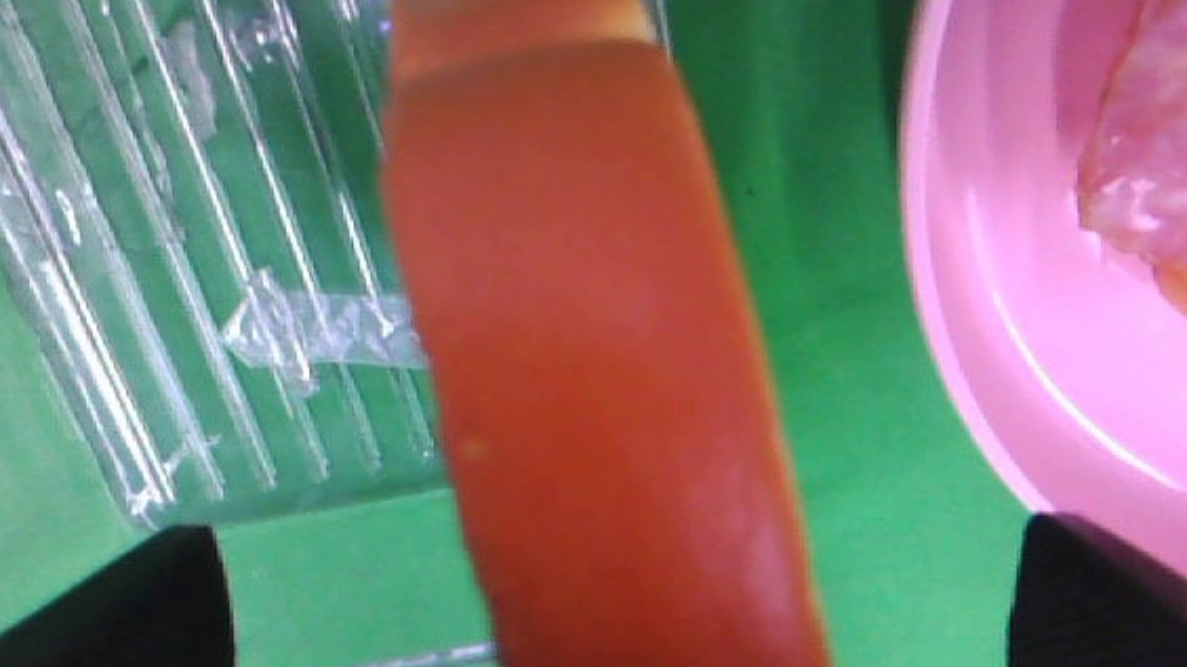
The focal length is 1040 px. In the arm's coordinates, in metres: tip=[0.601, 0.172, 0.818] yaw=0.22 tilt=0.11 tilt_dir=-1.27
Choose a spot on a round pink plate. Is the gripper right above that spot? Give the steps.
Round pink plate: at (1124, 423)
Going straight down, the gripper lands at: (609, 282)
Error right in the picture ≈ 0.098 m
Error up in the picture ≈ -0.021 m
Picture right, in the arm's axes = (cos(yaw), sin(yaw)) = (cos(0.22), sin(0.22)) = (0.976, 0.218)
Picture up, in the arm's axes = (-sin(yaw), cos(yaw)) = (-0.218, 0.976)
Move = error right × picture right + error up × picture up = 0.098 × (0.976, 0.218) + (-0.021) × (-0.218, 0.976) = (0.100, 0.001) m
Goal = tip + move = (0.601, 0.172) + (0.100, 0.001) = (0.701, 0.173) m
Length of the move = √(0.100² + 0.001²) = 0.100 m
Lined up (within 0.02 m)? 0.100 ≥ 0.02, so no
